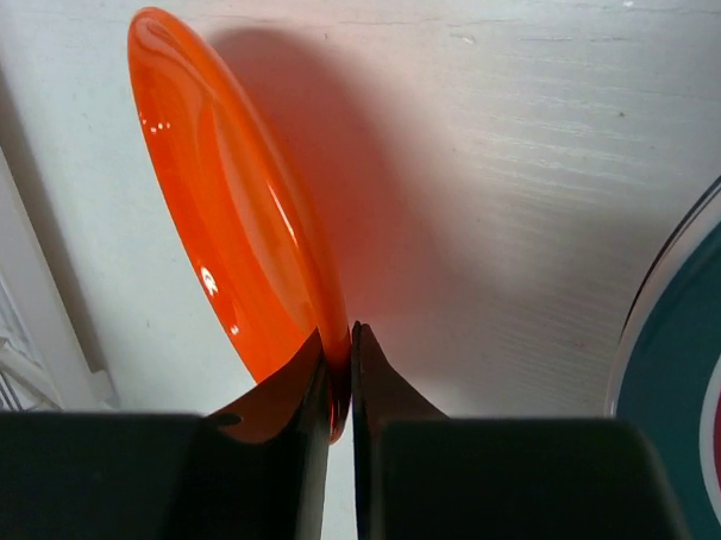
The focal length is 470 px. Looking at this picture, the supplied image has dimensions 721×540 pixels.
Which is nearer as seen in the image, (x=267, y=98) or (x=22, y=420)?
(x=22, y=420)

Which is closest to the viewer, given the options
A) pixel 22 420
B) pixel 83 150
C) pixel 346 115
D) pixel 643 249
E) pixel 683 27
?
pixel 22 420

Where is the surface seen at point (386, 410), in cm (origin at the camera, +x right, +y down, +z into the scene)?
(0.4, 2.5, 8.1)

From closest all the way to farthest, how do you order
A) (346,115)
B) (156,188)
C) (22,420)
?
(22,420) < (346,115) < (156,188)

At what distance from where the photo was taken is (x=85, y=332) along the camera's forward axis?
1.245ft

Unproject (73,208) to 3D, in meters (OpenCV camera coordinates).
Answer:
(-0.181, -0.039, 0.294)

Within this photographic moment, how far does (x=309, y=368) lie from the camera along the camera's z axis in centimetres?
10.9

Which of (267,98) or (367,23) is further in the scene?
(267,98)

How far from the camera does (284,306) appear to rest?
18.2cm

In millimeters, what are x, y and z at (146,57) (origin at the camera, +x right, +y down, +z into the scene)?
(-73, -73, 161)

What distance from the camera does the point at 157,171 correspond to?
192mm

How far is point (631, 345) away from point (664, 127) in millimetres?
51

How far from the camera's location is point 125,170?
0.240 meters

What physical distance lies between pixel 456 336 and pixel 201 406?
0.219 m

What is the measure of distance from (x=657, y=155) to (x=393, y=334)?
0.107 meters

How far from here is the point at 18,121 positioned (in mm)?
283

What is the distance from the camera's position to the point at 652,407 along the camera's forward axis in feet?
0.341

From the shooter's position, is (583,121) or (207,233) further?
(207,233)

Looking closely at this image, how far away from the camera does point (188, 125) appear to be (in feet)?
0.576

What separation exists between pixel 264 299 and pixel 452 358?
7.8 cm

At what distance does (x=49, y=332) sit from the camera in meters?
0.340

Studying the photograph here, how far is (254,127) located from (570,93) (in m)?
0.078

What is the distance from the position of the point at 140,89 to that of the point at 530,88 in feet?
0.451
